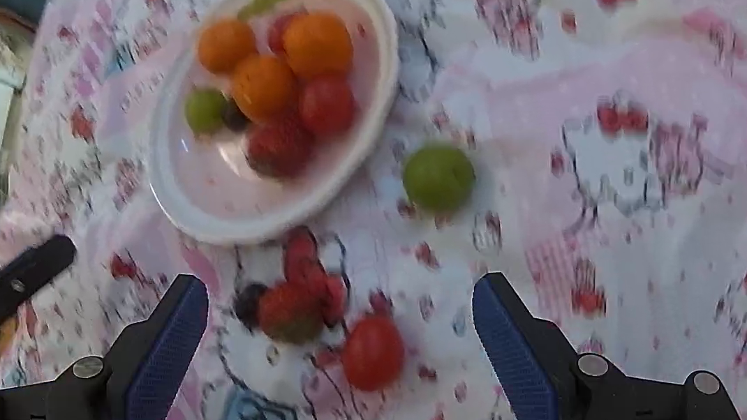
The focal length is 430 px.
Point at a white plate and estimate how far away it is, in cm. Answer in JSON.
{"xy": [190, 213], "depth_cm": 26.1}
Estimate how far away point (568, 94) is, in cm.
17.6
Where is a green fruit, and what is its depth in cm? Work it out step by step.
Pixel: (438, 176)
Opposite edges: (439, 141), (439, 215)
Apparent size = 215 - 141 = 74 px
Real size ~ 3.3 cm
Depth = focal length * real size / apparent size = 430 * 3.3 / 74 = 19.2 cm
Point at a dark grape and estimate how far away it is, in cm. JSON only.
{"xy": [250, 301], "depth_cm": 22.4}
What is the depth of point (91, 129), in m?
0.355
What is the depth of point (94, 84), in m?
0.374
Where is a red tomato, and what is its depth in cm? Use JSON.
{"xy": [373, 353], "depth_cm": 16.8}
